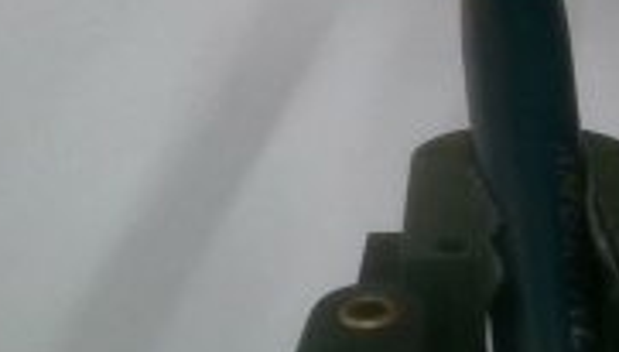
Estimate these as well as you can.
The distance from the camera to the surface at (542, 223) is 8.6 cm.
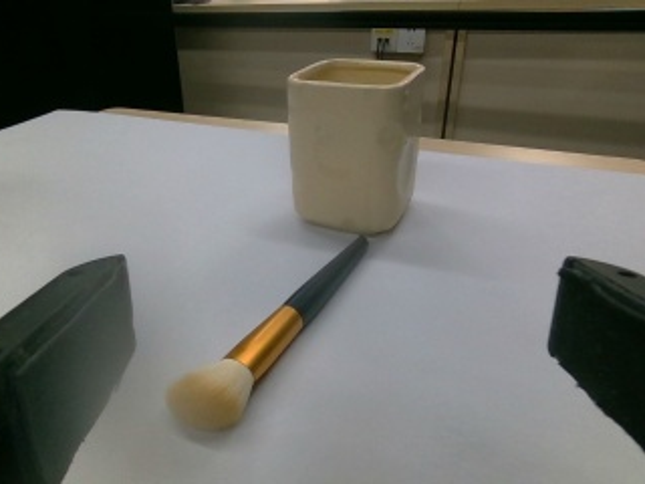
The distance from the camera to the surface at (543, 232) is 32.0 cm.
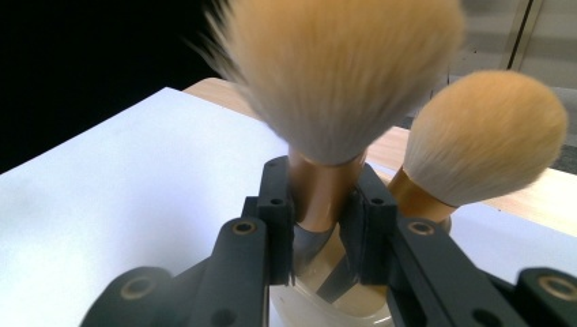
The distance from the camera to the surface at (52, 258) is 30.5 cm.
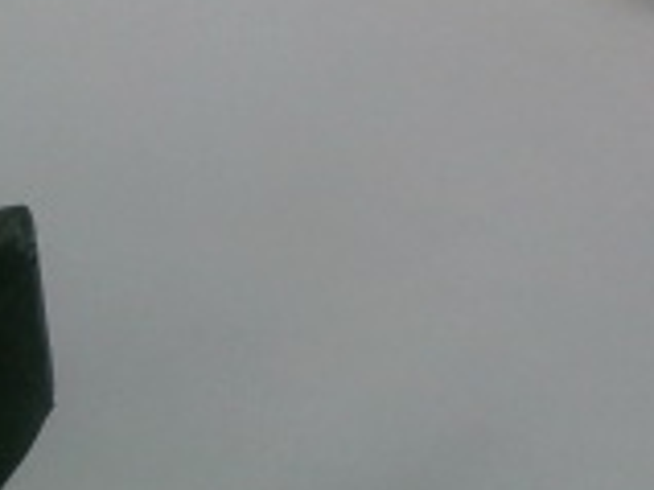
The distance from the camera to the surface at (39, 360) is 8.8 cm.
